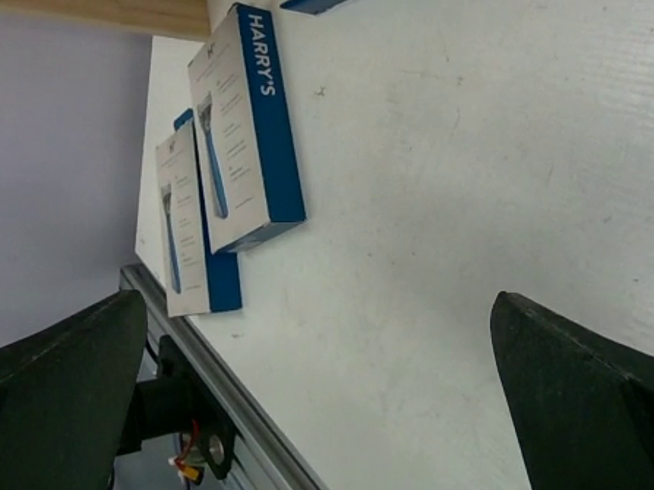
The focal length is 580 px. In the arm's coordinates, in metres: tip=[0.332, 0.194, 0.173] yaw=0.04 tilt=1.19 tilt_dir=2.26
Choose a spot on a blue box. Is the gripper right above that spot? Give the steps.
Blue box: pixel (202, 280)
Spot straight below the gripper: (644, 256)
Error right in the image: about -0.387 m
Error up in the image: about -0.055 m
Image right, in the arm's axes = (cos(yaw), sin(yaw)) = (cos(0.04), sin(0.04)) = (0.999, 0.040)
Image up, in the arm's axes = (-sin(yaw), cos(yaw)) = (-0.040, 0.999)
Move = error right * image right + error up * image up = -0.387 * (0.999, 0.040) + (-0.055) * (-0.040, 0.999) = (-0.384, -0.070) m
Target = tip + move = (0.332, 0.194) + (-0.384, -0.070) = (-0.052, 0.124) m
Length of the move = sqrt((-0.384)^2 + (-0.070)^2) = 0.390 m
Lined up (within 0.02 m)? 0.390 >= 0.02, so no
